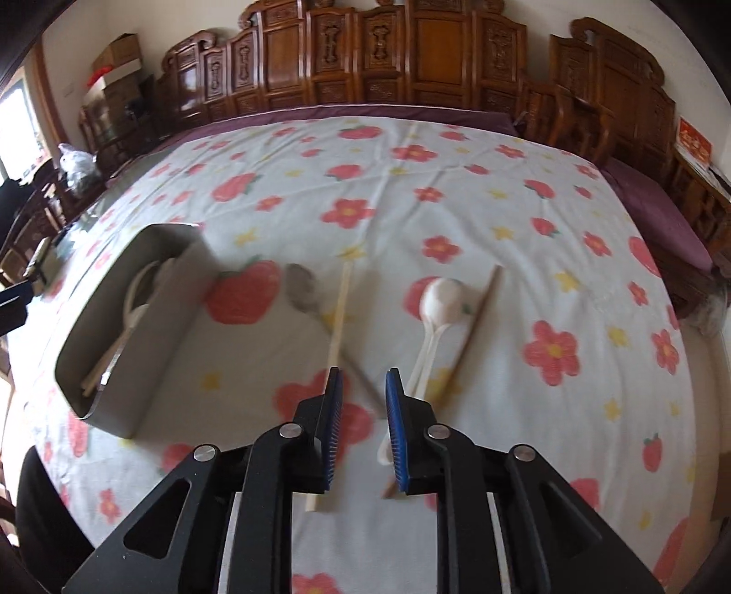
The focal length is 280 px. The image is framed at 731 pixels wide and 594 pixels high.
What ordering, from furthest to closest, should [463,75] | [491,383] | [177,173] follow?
1. [463,75]
2. [177,173]
3. [491,383]

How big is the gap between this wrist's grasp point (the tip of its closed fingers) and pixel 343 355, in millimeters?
71

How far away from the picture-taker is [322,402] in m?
0.10

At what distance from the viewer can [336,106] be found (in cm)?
93.2

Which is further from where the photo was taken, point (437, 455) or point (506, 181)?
point (506, 181)

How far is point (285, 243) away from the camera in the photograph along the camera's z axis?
10.75 inches

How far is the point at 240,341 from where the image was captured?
0.691ft

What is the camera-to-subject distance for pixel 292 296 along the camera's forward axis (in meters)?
0.23

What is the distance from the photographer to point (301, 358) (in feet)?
0.65

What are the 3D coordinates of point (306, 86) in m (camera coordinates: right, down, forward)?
(-0.260, -1.000, 0.959)

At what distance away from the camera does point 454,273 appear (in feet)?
0.77

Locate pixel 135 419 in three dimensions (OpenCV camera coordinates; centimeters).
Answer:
(-18.9, 9.2, 16.1)

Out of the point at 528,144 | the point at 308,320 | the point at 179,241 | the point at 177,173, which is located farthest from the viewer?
the point at 177,173

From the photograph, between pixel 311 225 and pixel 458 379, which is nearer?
pixel 458 379

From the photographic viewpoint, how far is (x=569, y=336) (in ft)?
0.62

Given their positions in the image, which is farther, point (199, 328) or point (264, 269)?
point (264, 269)

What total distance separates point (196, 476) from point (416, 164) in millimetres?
403

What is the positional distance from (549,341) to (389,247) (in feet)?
0.54

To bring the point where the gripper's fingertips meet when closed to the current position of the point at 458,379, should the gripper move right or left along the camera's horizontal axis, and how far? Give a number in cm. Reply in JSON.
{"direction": "right", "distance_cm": 6.4}

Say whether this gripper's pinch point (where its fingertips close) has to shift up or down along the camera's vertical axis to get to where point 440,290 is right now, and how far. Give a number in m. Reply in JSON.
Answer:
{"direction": "up", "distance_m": 0.050}

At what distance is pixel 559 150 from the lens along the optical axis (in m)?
0.41

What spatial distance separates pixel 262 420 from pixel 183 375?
8.6 centimetres

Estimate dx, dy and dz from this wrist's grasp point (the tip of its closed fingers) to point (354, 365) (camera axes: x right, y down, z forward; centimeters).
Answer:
(-0.7, 0.3, 6.4)

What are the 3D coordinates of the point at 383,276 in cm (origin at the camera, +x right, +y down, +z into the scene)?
(1.7, -2.7, 23.7)

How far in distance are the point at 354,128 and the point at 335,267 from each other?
378mm

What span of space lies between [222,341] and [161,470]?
0.405 ft
